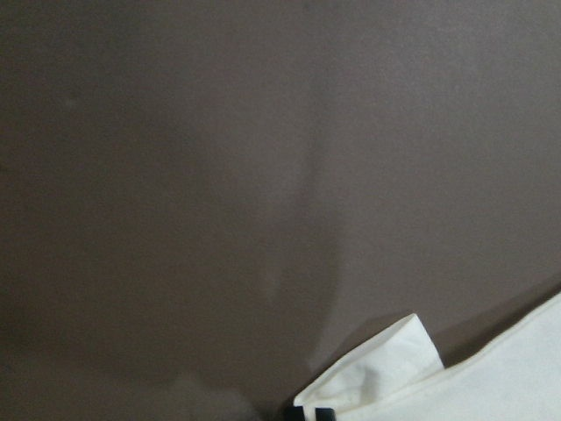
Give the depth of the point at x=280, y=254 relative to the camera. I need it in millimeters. 157 millimeters
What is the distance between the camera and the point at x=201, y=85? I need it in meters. 0.147 meters
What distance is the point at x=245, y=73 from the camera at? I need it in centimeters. 14.9 centimeters
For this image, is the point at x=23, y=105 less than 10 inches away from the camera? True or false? True
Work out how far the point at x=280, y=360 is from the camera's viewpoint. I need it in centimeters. 15.9 centimeters
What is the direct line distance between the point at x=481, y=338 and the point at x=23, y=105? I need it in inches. 7.8 inches
